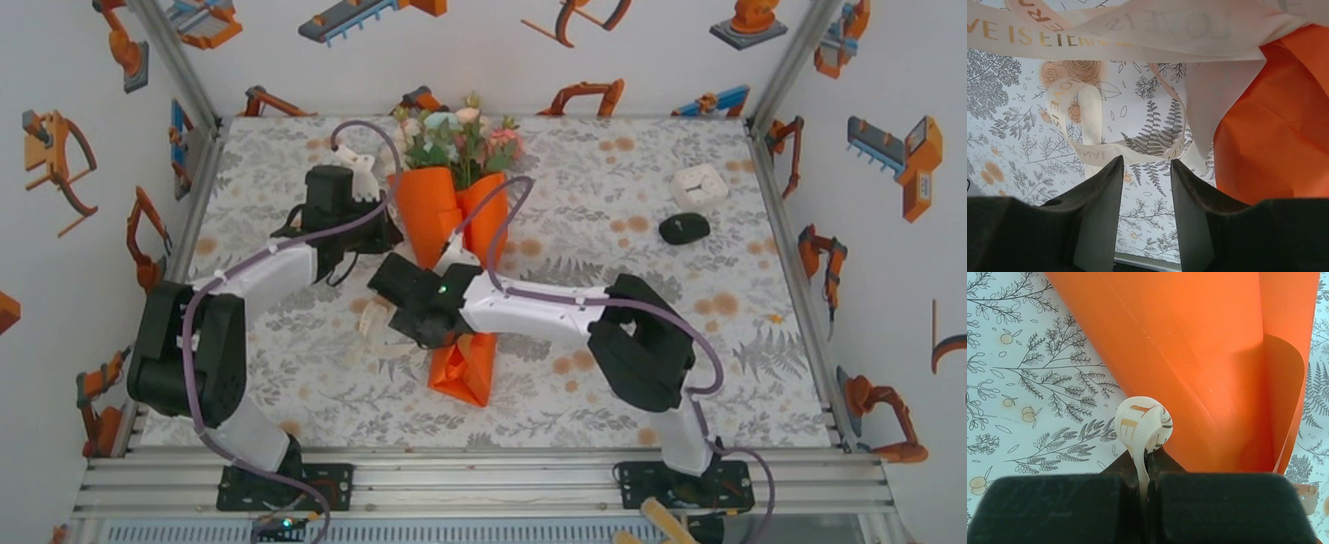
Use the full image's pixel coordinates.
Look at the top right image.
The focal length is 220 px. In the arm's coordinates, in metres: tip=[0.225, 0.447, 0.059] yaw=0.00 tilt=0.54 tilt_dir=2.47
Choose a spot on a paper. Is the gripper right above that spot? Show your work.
Paper: at (1272, 141)
Spot straight below the gripper: (1170, 132)
Error right in the image ≈ 0.066 m
Error up in the image ≈ 0.042 m (measured parallel to the ground, though from here the point appears below the landing spot)
Image right, in the arm's axes = (cos(yaw), sin(yaw)) = (cos(0.00), sin(0.00)) = (1.000, 0.000)
Image up, in the arm's axes = (-sin(yaw), cos(yaw)) = (0.000, 1.000)
Move = error right × image right + error up × image up = 0.066 × (1.000, 0.000) + 0.042 × (0.000, 1.000) = (0.066, 0.042) m
New position = tip + move = (0.225, 0.447) + (0.066, 0.042) = (0.291, 0.489) m
Length of the move = √(0.066² + 0.042²) = 0.078 m
Lined up (within 0.02 m)? 0.078 ≥ 0.02, so no
